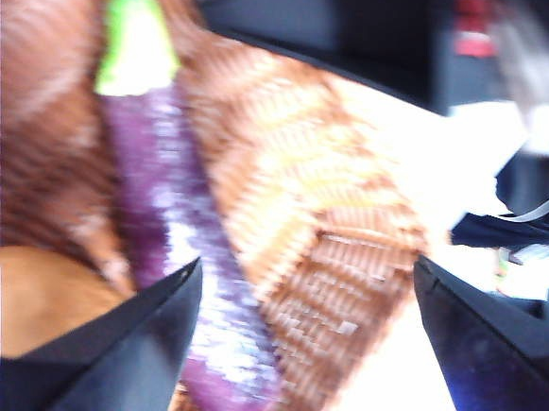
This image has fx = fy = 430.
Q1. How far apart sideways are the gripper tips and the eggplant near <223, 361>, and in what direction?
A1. It's 0.01 meters left.

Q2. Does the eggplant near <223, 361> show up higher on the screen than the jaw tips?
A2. No.

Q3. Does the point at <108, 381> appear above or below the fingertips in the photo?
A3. In the photo, the point at <108, 381> is below the fingertips.

